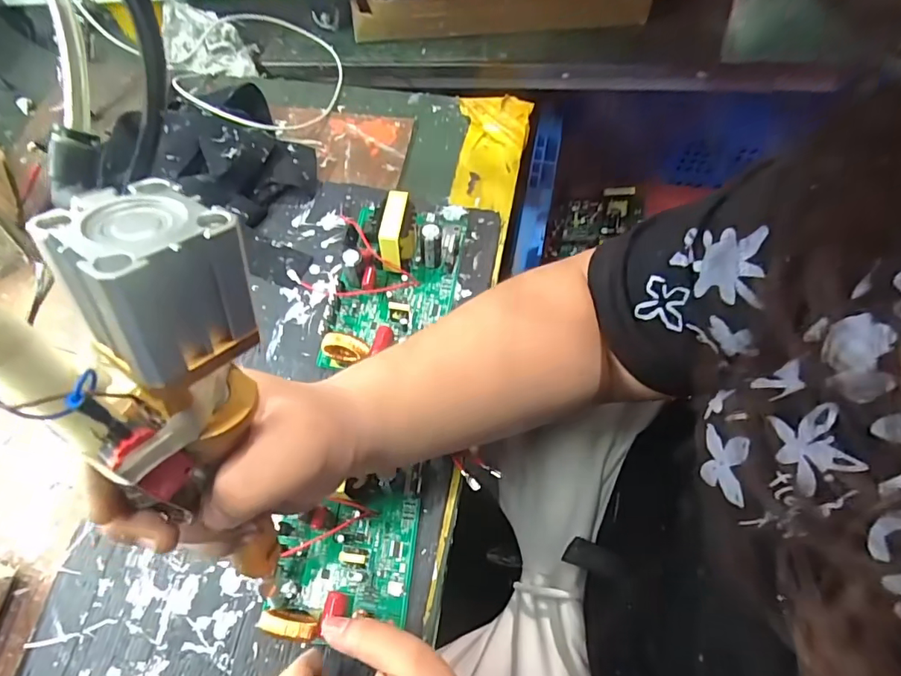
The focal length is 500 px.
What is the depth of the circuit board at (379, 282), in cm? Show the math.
Opposite edges: (390, 191), (360, 360)
Real size: about 13.7 cm
Size in pixels = sqrt((390 - 360)^2 + (360 - 191)^2) = 172 px
Depth = focal length * real size / size in pixels = 500 * 13.7 / 172 = 39.8 cm
